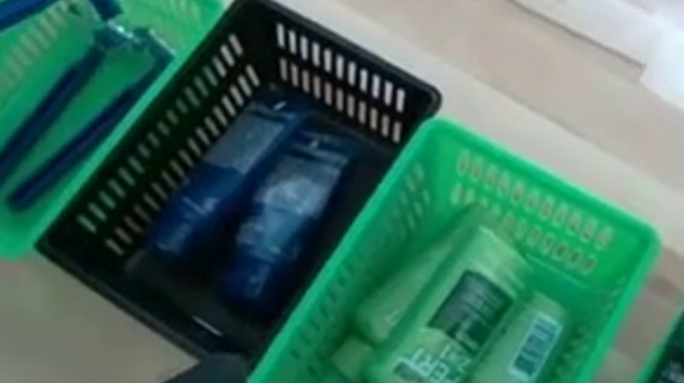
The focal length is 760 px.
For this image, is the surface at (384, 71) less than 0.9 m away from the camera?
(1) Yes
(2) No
1
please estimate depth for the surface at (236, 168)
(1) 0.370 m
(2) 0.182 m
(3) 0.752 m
1
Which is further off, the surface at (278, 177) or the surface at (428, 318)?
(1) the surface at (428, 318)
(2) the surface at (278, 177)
2
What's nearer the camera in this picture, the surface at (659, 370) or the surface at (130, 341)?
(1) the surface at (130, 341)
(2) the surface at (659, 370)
2
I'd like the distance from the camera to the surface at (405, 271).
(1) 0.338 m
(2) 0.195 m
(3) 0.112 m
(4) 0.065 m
1
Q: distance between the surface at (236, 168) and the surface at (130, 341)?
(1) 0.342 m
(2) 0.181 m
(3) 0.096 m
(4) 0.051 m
3
